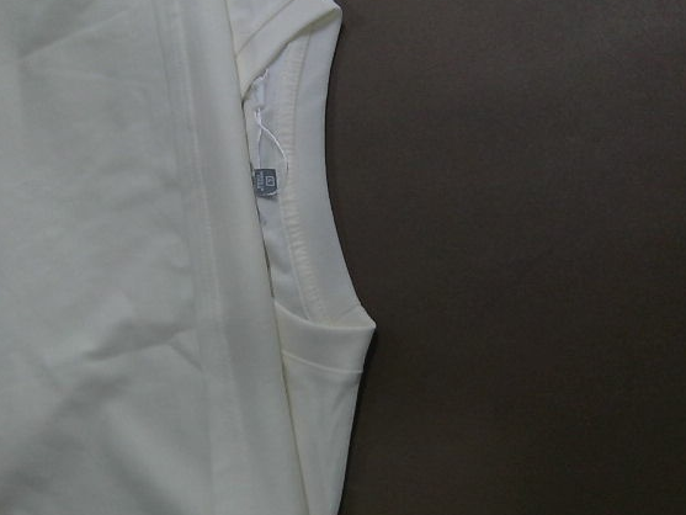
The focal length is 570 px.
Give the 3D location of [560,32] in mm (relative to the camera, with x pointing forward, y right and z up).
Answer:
(257, 99, 102)

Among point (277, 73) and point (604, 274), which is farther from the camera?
point (277, 73)

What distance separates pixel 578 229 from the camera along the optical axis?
9.70 inches

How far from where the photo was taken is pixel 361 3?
0.980 feet

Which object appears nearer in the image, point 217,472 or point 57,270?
point 217,472

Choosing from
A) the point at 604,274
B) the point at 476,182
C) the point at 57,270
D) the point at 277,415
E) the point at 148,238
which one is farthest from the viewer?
the point at 57,270

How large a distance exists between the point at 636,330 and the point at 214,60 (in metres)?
0.259

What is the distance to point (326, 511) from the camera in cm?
27.7

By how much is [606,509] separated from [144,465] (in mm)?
233

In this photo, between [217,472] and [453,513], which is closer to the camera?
[453,513]

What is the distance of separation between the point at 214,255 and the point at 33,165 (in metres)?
0.159

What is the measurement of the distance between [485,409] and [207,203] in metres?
0.181

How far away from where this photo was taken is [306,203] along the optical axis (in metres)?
0.298

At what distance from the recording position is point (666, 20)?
24.0 centimetres

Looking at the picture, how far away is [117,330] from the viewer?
0.334 m

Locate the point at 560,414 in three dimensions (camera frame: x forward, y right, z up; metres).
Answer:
(0.242, 0.093, -0.067)

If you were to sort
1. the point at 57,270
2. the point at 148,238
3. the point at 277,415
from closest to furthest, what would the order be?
the point at 277,415
the point at 148,238
the point at 57,270

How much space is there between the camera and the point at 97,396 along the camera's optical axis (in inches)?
13.11

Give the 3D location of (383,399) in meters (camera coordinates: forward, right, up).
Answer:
(0.273, 0.019, -0.068)

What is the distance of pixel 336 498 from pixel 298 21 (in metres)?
0.247

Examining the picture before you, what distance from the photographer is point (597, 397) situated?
23.7 cm

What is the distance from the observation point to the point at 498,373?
0.253 m

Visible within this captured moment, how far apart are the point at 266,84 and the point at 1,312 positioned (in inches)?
9.11
